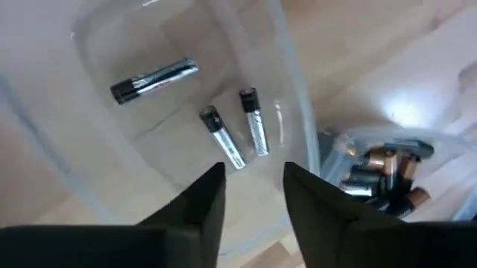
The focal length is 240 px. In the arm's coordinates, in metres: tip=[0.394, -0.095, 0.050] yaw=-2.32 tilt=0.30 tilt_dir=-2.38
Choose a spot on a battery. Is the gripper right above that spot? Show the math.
Battery: pixel (209, 115)
Going straight down, the gripper lands at: (227, 133)
Gap right in the picture ≈ -0.012 m
Gap up in the picture ≈ 0.014 m
Picture right, in the arm's axes = (cos(yaw), sin(yaw)) = (cos(-2.32), sin(-2.32)) = (-0.681, -0.732)
Picture up, in the arm's axes = (-sin(yaw), cos(yaw)) = (0.732, -0.681)
Move = gap right × picture right + gap up × picture up = -0.012 × (-0.681, -0.732) + 0.014 × (0.732, -0.681) = (0.018, -0.001) m
Target = tip + move = (0.394, -0.095) + (0.018, -0.001) = (0.412, -0.096) m
Distance to move = √(0.018² + (-0.001)²) = 0.018 m
Lined up (within 0.02 m)? 0.018 < 0.02, so yes
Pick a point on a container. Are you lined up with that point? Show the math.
Container: pixel (444, 176)
Going straight down, the gripper lands at: (227, 133)
Gap right in the picture ≈ 0.245 m
Gap up in the picture ≈ -0.080 m
Picture right, in the arm's axes = (cos(yaw), sin(yaw)) = (cos(-2.32), sin(-2.32)) = (-0.681, -0.732)
Picture up, in the arm's axes = (-sin(yaw), cos(yaw)) = (0.732, -0.681)
Move = gap right × picture right + gap up × picture up = 0.245 × (-0.681, -0.732) + (-0.080) × (0.732, -0.681) = (-0.225, -0.125) m
Target = tip + move = (0.394, -0.095) + (-0.225, -0.125) = (0.169, -0.220) m
Distance to move = √((-0.225)² + (-0.125)²) = 0.257 m
Lined up (within 0.02 m)? 0.257 ≥ 0.02, so no
